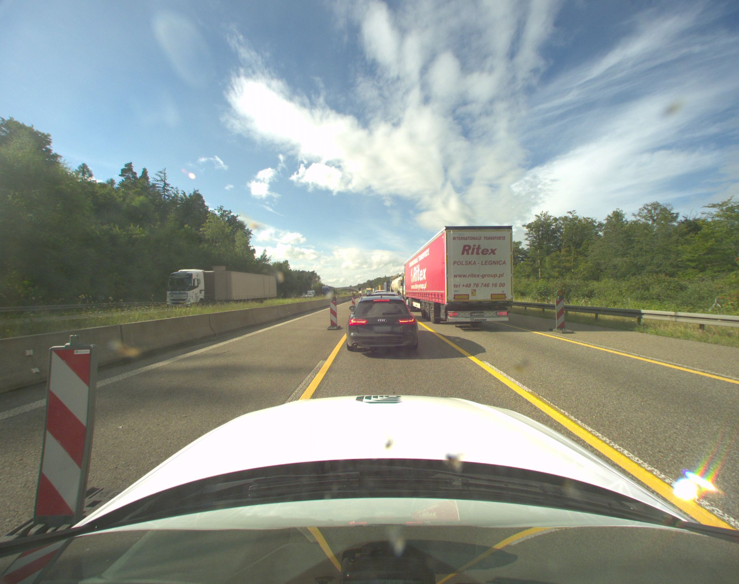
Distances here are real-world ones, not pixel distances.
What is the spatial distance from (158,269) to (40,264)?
1562cm

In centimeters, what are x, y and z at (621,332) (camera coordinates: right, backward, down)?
(853, -958, 143)

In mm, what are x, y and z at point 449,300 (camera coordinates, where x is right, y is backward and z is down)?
(2798, -10360, 368)

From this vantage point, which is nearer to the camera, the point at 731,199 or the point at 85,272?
the point at 85,272

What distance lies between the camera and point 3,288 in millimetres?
20772

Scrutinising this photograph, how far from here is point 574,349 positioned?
697 centimetres

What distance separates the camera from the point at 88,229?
26150mm

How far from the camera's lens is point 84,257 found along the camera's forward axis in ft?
86.6

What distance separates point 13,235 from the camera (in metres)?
20.0

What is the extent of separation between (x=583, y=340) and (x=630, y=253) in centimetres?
6538

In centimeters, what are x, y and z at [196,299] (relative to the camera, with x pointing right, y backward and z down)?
(-1724, -2679, 84)

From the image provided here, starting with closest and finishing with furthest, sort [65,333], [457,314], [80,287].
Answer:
[65,333] < [457,314] < [80,287]

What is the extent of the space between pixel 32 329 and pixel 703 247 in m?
49.7

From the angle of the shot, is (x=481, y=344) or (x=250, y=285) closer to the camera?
(x=481, y=344)

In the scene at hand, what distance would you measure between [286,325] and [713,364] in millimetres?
13447

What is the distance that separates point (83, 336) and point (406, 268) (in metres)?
19.1

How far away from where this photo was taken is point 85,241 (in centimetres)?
2712

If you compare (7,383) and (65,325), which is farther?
(65,325)

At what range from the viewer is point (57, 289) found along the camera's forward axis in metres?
25.0

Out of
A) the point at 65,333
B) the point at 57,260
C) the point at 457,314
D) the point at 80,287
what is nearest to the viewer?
the point at 65,333

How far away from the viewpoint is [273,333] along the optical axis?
415 inches

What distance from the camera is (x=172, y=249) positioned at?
3849 centimetres

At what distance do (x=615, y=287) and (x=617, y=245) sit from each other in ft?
140
